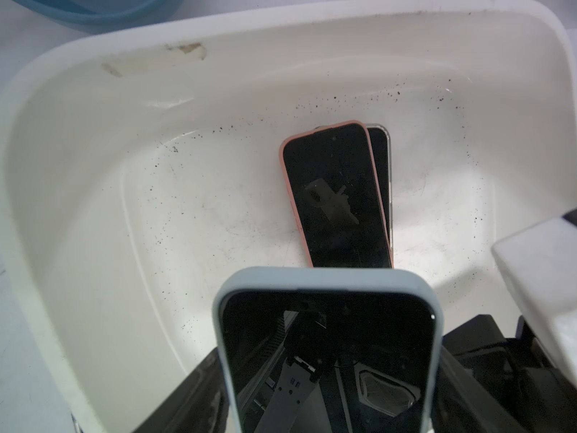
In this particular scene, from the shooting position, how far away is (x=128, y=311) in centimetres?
17.5

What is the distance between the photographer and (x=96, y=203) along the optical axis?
6.42 inches

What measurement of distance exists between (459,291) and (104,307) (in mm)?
321

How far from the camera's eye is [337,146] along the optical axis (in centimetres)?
18.6

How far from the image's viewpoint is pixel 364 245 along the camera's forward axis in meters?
0.200

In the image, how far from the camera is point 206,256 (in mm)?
207

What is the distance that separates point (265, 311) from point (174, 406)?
0.101 feet

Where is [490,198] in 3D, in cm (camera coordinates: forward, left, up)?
(24.2, -22.4, 1.9)

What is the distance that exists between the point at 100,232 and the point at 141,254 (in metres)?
0.035

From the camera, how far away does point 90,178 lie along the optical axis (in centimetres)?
15.6

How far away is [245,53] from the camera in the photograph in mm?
132

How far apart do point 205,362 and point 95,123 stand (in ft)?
0.428

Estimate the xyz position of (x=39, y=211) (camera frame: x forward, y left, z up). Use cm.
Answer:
(12.8, 11.3, 0.2)

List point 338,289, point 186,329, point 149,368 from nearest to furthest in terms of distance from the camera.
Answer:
1. point 338,289
2. point 149,368
3. point 186,329

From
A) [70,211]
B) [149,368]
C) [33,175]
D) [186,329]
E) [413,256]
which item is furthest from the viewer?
[413,256]

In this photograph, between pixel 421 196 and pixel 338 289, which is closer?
pixel 338 289

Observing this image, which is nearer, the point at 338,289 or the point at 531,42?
the point at 338,289

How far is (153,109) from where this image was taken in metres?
0.159

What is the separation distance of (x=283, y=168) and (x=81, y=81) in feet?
0.369

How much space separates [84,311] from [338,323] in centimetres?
14.1

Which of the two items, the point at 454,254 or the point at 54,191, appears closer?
the point at 54,191

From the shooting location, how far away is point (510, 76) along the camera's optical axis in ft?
0.599

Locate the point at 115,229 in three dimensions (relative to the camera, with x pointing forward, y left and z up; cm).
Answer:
(17.8, 11.3, -0.8)
